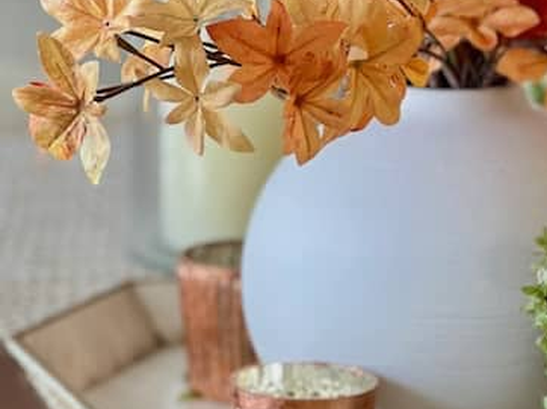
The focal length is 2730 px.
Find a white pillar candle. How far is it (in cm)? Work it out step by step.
Location: (215, 178)
Edge pixels: (162, 240), (281, 101)
Span in the image = √((281 - 162)² + (240 - 101)²) = 183 px
Physical span ≈ 9.4 cm
Distance = focal length · physical span / span in the image = 2730 · 9.4 / 183 = 140.2 cm
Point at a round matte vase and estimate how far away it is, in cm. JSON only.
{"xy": [429, 276], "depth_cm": 106.7}
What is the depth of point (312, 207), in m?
1.083
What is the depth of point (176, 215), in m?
1.432
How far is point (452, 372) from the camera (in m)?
1.072
